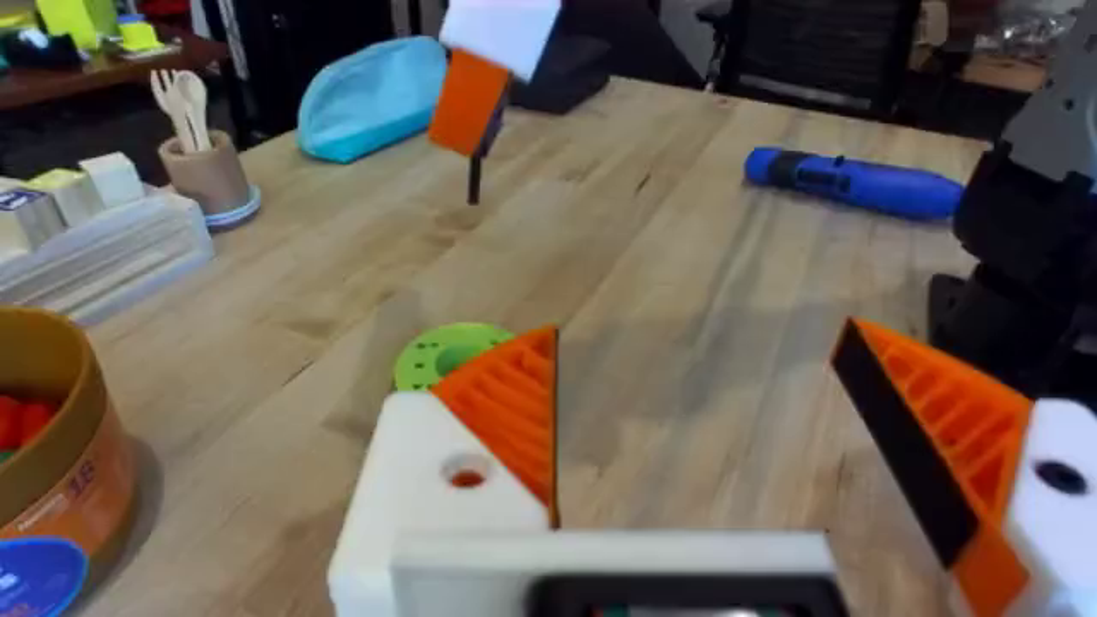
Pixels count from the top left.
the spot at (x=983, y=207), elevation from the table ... 0.13 m
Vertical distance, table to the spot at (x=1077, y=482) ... 0.22 m
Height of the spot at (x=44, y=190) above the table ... 0.08 m
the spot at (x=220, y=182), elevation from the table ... 0.04 m
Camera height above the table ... 0.29 m
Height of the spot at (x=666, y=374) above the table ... 0.00 m
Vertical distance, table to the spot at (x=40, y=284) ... 0.03 m
